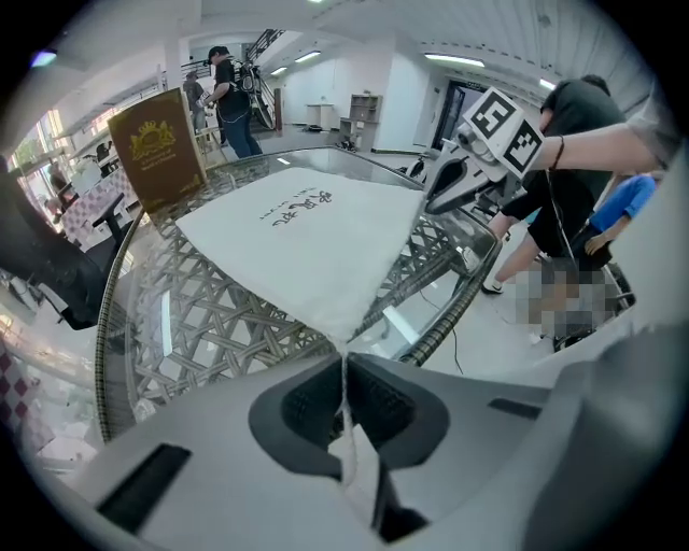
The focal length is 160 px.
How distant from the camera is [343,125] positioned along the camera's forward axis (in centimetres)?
313.3

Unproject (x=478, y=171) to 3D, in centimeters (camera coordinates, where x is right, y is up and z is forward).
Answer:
(18.0, 13.6, 15.6)

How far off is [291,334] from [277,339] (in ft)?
0.039

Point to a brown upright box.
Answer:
(159, 149)

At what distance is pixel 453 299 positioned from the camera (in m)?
0.151

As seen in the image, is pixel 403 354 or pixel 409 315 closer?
pixel 403 354

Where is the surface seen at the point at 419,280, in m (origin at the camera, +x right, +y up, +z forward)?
(0.086, -0.007, 0.171)

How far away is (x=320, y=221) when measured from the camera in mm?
167

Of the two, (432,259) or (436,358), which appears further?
(436,358)

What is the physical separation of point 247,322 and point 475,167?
0.321 metres

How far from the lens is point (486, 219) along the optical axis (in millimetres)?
1814

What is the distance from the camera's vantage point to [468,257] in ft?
0.676

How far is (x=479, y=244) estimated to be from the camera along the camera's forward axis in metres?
0.230

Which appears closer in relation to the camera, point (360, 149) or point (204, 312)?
point (204, 312)

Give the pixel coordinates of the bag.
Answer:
(307, 232)

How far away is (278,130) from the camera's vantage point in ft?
11.951

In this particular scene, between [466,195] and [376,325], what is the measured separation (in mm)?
213

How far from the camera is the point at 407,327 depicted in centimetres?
13.3

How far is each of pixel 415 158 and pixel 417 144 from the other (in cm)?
72.9
